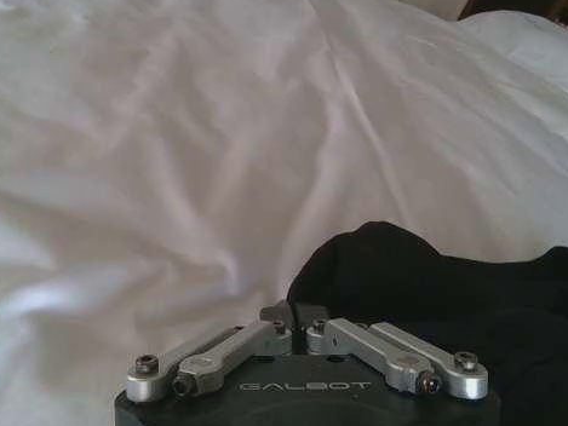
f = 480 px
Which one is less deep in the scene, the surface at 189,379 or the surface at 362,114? surface at 189,379
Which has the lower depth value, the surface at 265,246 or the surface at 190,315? surface at 190,315
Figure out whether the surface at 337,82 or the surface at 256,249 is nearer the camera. surface at 256,249
